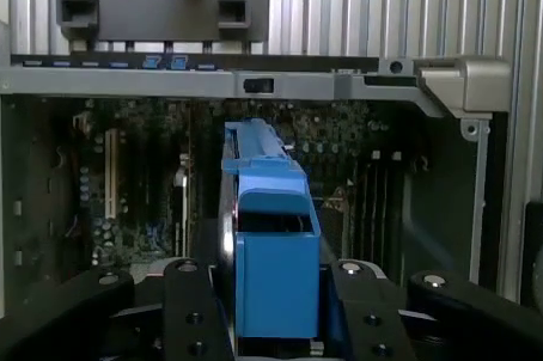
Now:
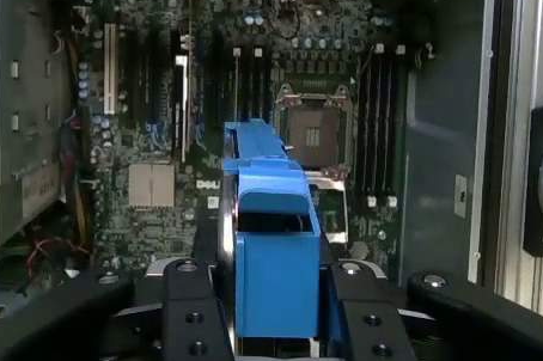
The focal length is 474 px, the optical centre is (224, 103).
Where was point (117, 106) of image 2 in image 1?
[118, 209]
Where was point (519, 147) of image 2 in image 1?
[514, 240]
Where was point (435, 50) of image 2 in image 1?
[431, 165]
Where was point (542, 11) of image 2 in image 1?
[537, 108]
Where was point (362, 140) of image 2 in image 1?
[359, 240]
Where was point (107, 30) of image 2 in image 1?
[107, 136]
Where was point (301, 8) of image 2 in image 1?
[300, 113]
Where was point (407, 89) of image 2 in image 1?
[403, 190]
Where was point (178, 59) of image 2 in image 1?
[178, 178]
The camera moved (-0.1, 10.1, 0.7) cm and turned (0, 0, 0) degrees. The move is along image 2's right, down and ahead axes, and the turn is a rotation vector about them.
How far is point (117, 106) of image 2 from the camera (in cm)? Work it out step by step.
Match in image 1: (118, 209)
Lens distortion: small
Without the rotation = (118, 209) rotated by (0, 0, 0) degrees = (118, 209)
Shift in y = 209 - 106 = 103 px
Pixels from centre = 209 - 103 = 106 px
Depth = (focal length * move down - pixels from centre * move ahead) / shift = (474 * 10.1 - 106 * 0.7) / 103 = (4787.4 - 74.2) / 103 = 4713.2 / 103 = 45.8 cm
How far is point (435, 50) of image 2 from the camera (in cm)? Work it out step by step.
Match in image 1: (431, 165)
Lens distortion: small
Without the rotation = (431, 165) rotated by (0, 0, 0) degrees = (431, 165)
Shift in y = 165 - 50 = 115 px
Pixels from centre = 165 - 103 = 62 px
Depth = (focal length * move down - pixels from centre * move ahead) / shift = (474 * 10.1 - 62 * 0.7) / 115 = (4787.4 - 43.4) / 115 = 4744 / 115 = 41.3 cm
